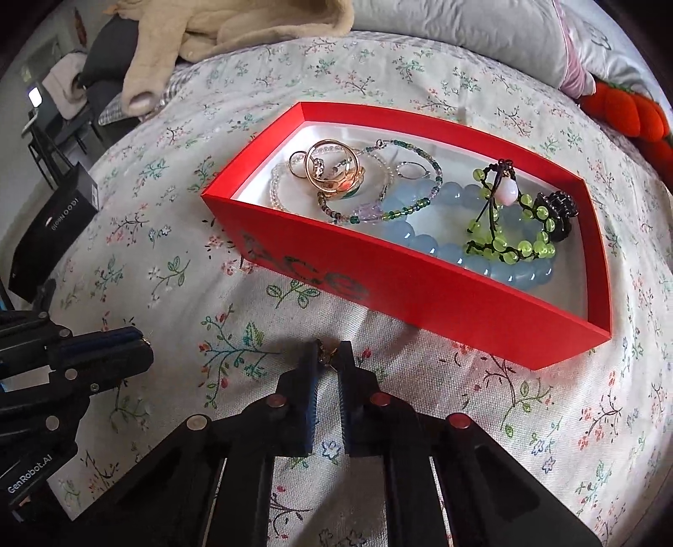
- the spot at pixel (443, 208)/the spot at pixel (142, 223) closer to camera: the spot at pixel (443, 208)
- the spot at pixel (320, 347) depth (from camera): 121 millimeters
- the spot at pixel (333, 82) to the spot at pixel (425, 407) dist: 401 millimeters
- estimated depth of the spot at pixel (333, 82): 294 millimeters
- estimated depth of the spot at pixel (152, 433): 98 millimeters
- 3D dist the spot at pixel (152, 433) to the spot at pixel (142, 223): 160 millimeters
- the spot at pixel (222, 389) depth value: 114 millimeters
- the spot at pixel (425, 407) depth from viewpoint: 99 millimeters
